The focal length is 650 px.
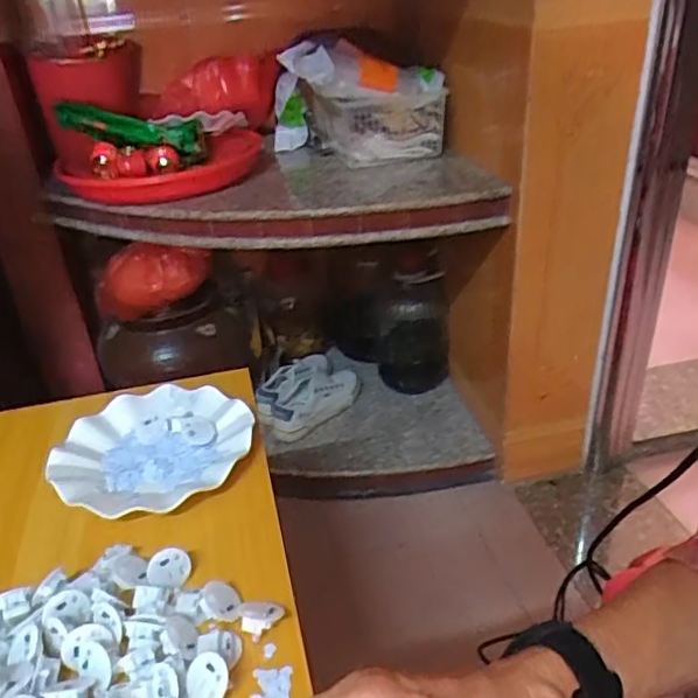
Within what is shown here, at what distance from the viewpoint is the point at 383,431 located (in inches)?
53.98

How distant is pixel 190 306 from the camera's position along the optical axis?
4.138 ft

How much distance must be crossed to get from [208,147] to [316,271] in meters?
0.455

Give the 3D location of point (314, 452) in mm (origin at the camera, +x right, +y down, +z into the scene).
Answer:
(-69, 206, 1302)

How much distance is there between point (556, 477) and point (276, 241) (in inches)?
28.23

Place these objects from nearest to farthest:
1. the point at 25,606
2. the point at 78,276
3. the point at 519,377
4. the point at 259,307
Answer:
the point at 25,606 < the point at 519,377 < the point at 78,276 < the point at 259,307

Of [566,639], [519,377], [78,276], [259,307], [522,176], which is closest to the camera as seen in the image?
[566,639]

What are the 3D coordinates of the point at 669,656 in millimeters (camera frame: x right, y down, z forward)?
(171, 164, 348)

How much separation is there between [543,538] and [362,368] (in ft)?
1.920

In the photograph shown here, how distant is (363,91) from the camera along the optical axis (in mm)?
1046

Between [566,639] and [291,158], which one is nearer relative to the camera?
[566,639]

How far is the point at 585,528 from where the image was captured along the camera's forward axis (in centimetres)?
120.7

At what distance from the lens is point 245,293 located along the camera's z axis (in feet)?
4.943

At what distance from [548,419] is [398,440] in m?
0.301

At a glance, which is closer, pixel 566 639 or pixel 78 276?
pixel 566 639

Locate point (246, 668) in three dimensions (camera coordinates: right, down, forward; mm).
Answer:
(-69, 216, 442)

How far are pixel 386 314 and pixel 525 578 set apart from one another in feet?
2.093

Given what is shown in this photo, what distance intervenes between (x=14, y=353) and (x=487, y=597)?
3.548 feet

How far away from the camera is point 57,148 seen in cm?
122.2

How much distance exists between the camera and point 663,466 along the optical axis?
1301 mm

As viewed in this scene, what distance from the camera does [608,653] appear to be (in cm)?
33.8

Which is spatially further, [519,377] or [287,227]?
[519,377]

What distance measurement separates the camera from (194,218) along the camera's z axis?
1042 millimetres
